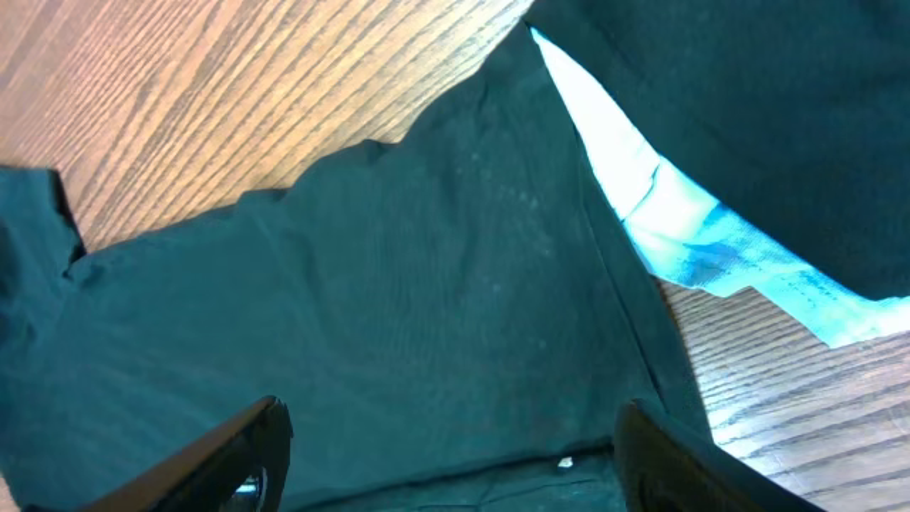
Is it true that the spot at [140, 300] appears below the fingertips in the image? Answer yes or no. No
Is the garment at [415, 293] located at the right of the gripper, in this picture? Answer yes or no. No
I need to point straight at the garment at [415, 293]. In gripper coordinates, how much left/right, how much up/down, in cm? left by 1.8, down by 4.1
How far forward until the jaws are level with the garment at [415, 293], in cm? 12.7
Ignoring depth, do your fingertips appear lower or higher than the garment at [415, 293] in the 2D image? Lower
